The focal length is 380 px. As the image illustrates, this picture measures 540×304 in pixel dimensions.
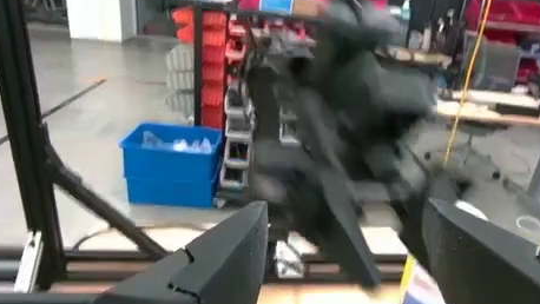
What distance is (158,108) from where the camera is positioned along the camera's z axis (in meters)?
3.89

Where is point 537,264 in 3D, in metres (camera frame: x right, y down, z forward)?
(0.047, 0.020, 0.062)

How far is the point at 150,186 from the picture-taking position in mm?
2345

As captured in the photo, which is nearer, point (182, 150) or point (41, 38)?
point (182, 150)

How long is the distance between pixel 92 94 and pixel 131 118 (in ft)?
2.80

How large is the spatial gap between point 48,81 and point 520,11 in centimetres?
539.9

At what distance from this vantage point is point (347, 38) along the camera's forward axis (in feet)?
0.95

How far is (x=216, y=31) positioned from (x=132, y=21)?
3.64 metres

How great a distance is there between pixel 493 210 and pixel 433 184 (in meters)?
2.89

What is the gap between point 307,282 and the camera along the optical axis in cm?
73.1

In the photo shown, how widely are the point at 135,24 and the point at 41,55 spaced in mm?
1278

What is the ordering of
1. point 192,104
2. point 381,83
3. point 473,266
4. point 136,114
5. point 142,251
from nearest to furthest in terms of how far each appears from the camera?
point 473,266
point 381,83
point 142,251
point 192,104
point 136,114

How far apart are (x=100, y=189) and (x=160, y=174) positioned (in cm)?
46.3

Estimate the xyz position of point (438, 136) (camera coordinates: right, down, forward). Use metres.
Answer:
(1.750, -0.165, 3.817)

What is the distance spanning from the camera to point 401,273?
2.443 feet

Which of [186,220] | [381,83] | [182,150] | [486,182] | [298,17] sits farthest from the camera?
[486,182]

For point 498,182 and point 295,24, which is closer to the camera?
point 295,24

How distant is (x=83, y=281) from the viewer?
2.287 feet

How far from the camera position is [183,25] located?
2.54 metres

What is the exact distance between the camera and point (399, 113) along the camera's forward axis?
0.26 metres

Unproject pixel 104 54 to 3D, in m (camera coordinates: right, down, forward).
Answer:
(-2.256, -1.337, 5.445)

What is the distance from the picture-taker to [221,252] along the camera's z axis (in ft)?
0.24

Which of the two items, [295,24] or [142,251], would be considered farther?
[295,24]
